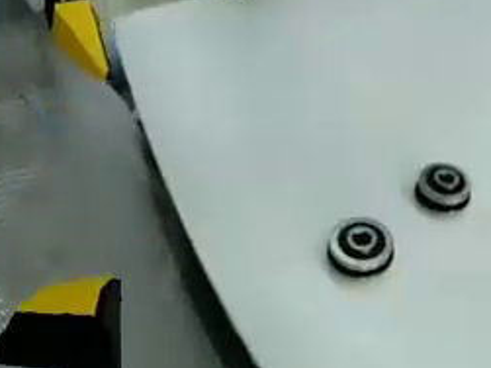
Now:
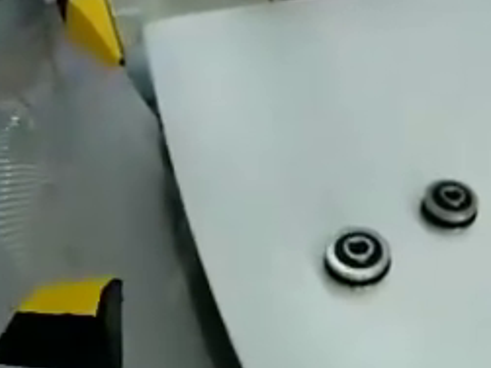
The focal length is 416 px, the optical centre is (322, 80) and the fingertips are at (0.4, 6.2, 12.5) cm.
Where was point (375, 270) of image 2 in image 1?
[379, 261]
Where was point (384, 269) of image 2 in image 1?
[388, 258]
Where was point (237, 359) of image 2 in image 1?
[249, 358]
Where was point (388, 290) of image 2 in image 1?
[392, 280]
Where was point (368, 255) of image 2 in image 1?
[372, 246]
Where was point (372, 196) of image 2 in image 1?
[366, 184]
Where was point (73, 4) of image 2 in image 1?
[58, 14]
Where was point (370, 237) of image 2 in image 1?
[372, 227]
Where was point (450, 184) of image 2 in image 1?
[443, 168]
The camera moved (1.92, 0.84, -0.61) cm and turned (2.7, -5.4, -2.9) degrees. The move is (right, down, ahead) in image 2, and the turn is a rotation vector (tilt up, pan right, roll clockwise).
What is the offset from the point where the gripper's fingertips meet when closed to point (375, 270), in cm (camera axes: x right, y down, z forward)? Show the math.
Match in image 1: (379, 261)
Lens distortion: large, but it mostly cancels out here
With the camera's turn undone = (379, 261) rotated by (-2.7, 5.4, 2.9) degrees = (411, 292)
Disparity in x = 411 - 375 = 36 px
Pixels from centre = 411 - 322 = 89 px
Depth = (focal length * move right - pixels from centre * move ahead) / disparity = (416 * 1.92 - 89 * (-0.61)) / 36 = (798.72 - (-54.29)) / 36 = 853.01 / 36 = 23.7 cm
Right of the camera: about 3.3 cm
Down from the camera: about 11.7 cm
Offset = (right, down, depth) - fingertips = (3.3, 11.7, 23.7) - (0.4, 6.2, 12.5) = (2.9, 5.5, 11.2) cm
Between the fingers? no
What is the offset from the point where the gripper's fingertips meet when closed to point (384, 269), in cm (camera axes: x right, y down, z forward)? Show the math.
Match in image 1: (388, 258)
Lens distortion: large, but it mostly cancels out here
With the camera's turn undone = (388, 258) rotated by (-2.7, 5.4, 2.9) degrees = (421, 290)
Disparity in x = 421 - 384 = 37 px
Pixels from centre = 421 - 322 = 99 px
Depth = (focal length * move right - pixels from centre * move ahead) / disparity = (416 * 1.92 - 99 * (-0.61)) / 37 = (798.72 - (-60.39)) / 37 = 859.11 / 37 = 23.2 cm
Right of the camera: about 3.7 cm
Down from the camera: about 11.4 cm
Offset = (right, down, depth) - fingertips = (3.7, 11.4, 23.2) - (0.4, 6.2, 12.5) = (3.3, 5.2, 10.7) cm
Between the fingers? no
